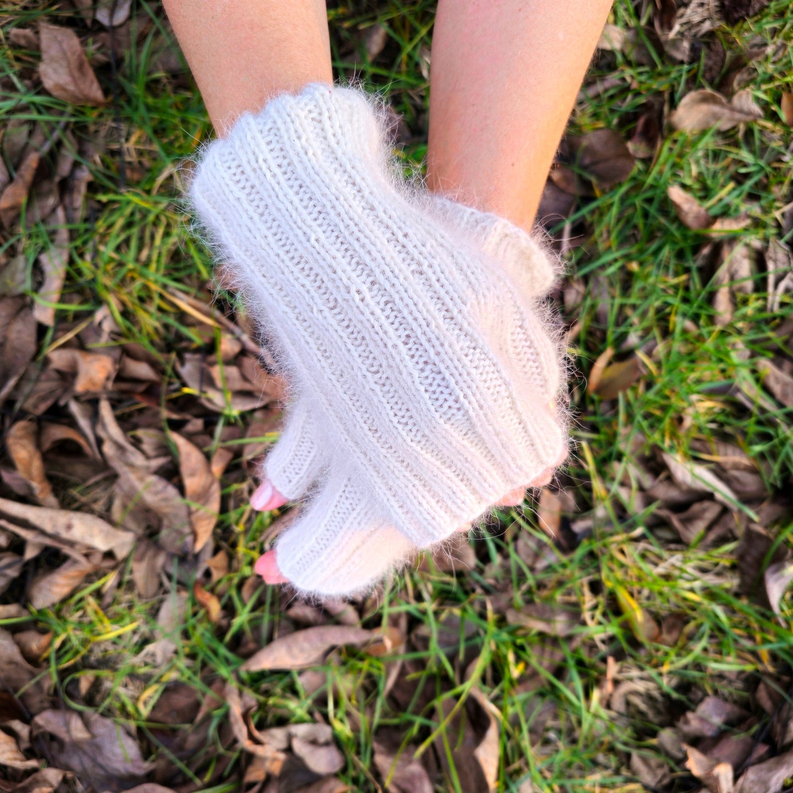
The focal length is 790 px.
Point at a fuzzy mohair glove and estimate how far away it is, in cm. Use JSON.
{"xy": [381, 338], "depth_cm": 30.9}
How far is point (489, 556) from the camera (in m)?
0.447
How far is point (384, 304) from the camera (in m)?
0.309
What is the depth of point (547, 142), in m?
0.345
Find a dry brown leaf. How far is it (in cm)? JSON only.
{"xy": [304, 647], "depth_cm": 42.9}
